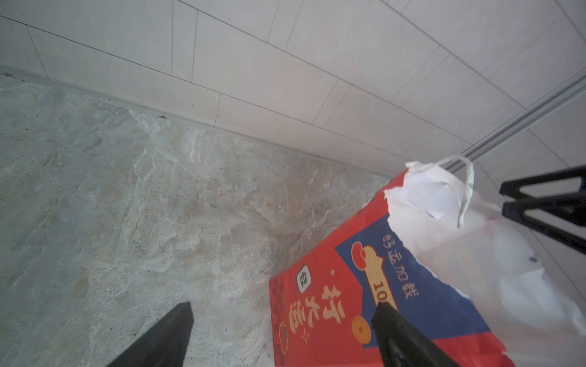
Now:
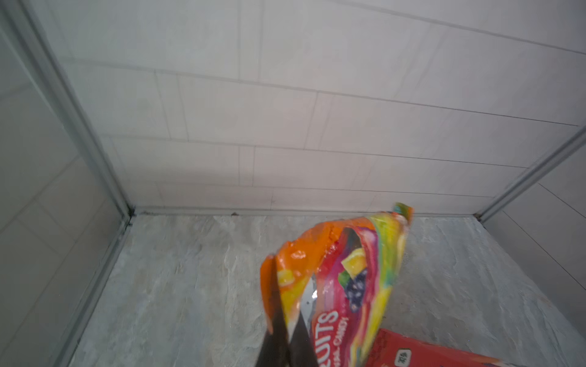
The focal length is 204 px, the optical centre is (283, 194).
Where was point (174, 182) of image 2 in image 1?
[61, 36]
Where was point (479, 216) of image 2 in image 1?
hidden
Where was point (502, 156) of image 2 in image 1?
[459, 126]
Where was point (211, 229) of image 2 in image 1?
[121, 124]
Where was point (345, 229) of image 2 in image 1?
moved
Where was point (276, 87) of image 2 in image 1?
out of view
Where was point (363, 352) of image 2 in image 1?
moved
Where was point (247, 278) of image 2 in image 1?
[165, 191]
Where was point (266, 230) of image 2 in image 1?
[203, 145]
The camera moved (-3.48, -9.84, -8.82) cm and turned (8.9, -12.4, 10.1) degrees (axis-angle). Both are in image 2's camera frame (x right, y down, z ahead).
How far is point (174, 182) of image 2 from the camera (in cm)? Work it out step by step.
In image 1: (61, 36)
Lens distortion: small, but non-square pixels can throw off triangulation
Depth ≈ 54.6 cm
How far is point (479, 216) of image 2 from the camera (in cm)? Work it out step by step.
In image 1: hidden, so can't triangulate
Depth ≈ 78.8 cm
